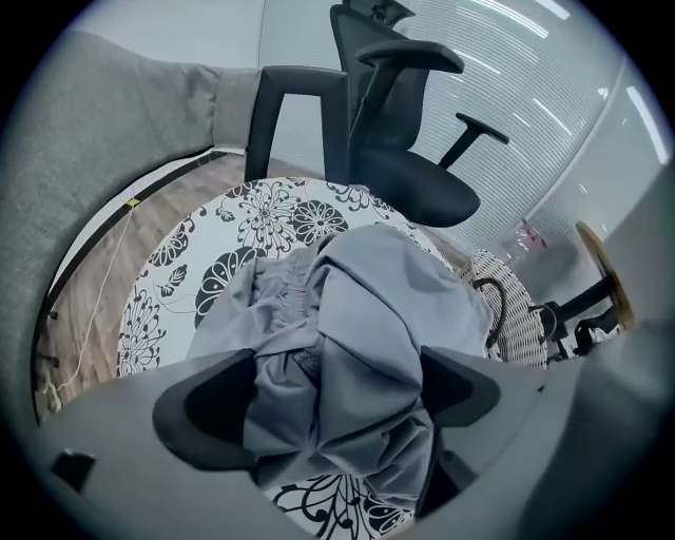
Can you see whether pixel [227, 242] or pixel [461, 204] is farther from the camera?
Pixel [461, 204].
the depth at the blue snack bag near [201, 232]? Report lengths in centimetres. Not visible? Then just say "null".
null
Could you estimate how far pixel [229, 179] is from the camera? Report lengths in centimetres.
103.0 centimeters.
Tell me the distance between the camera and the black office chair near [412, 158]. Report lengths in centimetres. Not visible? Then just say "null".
55.5 centimeters.
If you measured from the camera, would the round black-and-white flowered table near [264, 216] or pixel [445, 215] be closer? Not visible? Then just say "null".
The round black-and-white flowered table near [264, 216].
